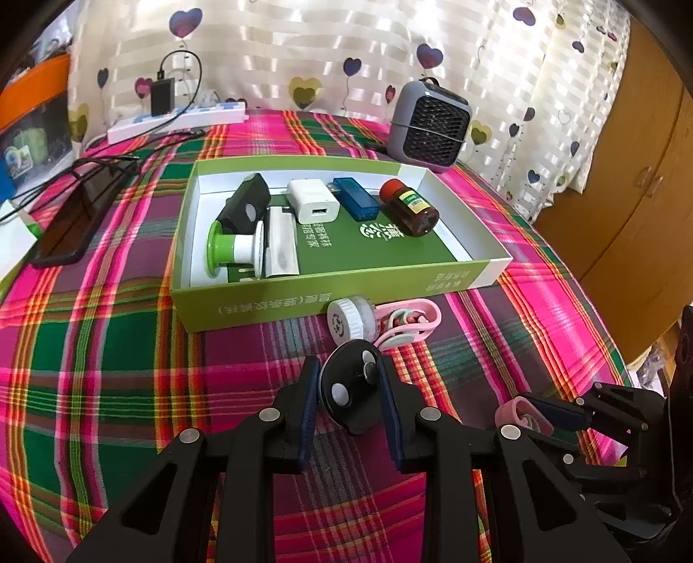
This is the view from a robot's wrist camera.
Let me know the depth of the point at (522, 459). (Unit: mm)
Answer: Depth: 50 mm.
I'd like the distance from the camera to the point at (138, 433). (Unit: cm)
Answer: I'd estimate 9 cm.
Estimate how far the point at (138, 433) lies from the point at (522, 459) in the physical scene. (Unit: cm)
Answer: They're about 15 cm apart.
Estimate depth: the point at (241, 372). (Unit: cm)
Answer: The point at (241, 372) sits about 12 cm away.
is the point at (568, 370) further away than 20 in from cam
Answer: no
